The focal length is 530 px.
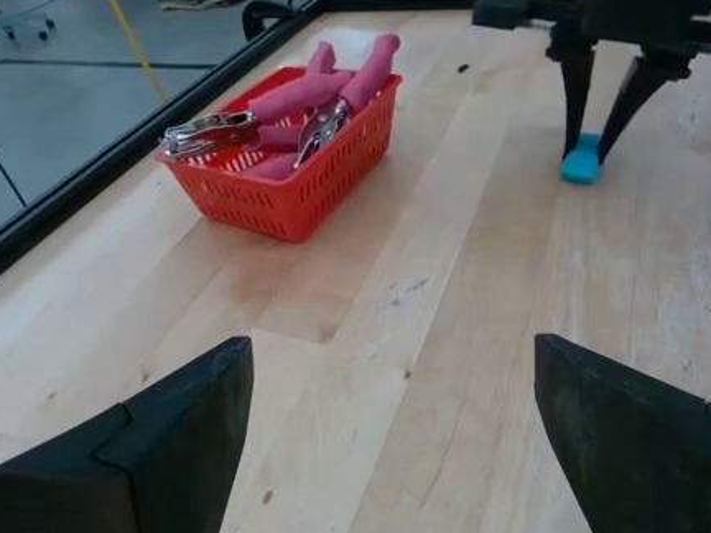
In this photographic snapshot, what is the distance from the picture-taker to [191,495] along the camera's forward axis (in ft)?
0.248

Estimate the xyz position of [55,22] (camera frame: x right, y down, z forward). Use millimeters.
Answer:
(-2540, -2064, 4362)

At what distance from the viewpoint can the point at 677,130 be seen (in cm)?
38.4

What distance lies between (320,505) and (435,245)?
16.7 centimetres

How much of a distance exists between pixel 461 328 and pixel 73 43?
4468 millimetres

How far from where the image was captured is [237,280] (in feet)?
1.066

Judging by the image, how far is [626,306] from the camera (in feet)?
0.891

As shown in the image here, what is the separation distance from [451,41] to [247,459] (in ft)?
1.618

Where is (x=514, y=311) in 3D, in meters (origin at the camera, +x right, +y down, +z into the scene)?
(0.082, 0.023, 0.278)

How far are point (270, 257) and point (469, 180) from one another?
5.83 inches

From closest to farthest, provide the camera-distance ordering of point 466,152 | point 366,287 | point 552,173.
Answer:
1. point 366,287
2. point 552,173
3. point 466,152

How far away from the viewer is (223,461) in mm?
88

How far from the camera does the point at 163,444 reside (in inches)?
2.63

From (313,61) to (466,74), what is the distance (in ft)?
0.592

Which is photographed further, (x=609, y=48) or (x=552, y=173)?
(x=609, y=48)

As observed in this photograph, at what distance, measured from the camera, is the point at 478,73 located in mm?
501

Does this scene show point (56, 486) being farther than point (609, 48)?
No

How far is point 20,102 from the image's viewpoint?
10.113 feet

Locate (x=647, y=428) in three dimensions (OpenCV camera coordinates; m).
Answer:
(0.039, 0.022, 0.073)

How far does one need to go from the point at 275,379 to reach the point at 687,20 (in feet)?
0.941

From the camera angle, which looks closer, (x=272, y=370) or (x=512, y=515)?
(x=512, y=515)

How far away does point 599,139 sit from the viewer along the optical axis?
0.358 m

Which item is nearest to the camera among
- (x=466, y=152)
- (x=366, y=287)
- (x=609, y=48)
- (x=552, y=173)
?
(x=366, y=287)
